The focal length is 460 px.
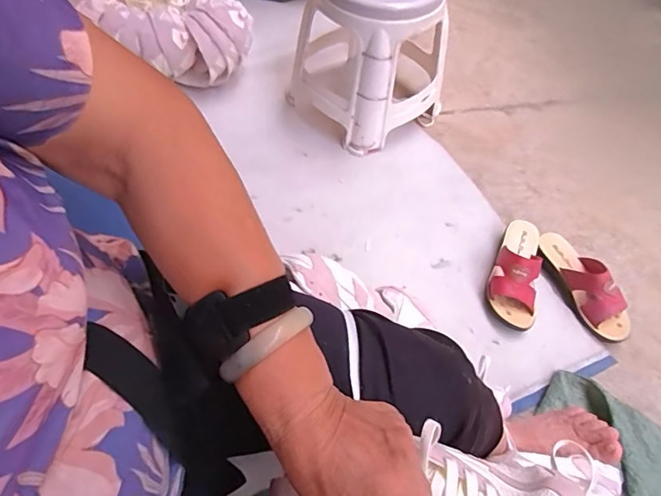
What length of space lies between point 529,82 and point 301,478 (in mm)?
1252

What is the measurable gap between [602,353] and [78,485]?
83.0 centimetres

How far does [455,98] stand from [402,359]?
38.57 inches

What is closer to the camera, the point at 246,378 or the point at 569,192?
the point at 246,378

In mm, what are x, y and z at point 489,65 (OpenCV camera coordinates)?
(435, -500, 1273)

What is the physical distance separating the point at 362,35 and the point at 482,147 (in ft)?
1.34

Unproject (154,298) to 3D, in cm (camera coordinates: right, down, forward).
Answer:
(-13.8, 4.0, 36.3)

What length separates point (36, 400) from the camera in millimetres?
206

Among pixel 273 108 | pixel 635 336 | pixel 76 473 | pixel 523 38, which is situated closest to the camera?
pixel 76 473

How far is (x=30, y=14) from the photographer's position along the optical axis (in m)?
0.20

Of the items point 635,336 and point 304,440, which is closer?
point 304,440

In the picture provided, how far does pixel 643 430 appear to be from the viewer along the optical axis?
0.72 m

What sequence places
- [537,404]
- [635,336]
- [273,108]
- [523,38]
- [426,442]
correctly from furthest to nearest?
[523,38] > [273,108] > [635,336] > [537,404] > [426,442]

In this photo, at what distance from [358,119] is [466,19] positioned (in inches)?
27.42

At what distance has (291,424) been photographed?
26.8cm

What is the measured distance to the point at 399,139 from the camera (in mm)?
1085

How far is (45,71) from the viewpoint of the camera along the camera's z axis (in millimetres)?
202

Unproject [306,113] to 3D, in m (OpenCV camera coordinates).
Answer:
(-0.056, -0.314, 1.084)

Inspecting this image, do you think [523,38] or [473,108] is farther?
[523,38]

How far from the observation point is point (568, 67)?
134.4 cm

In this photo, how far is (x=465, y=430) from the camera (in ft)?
1.28

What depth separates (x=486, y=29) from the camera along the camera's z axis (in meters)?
1.39

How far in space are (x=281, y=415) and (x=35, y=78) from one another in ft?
0.68
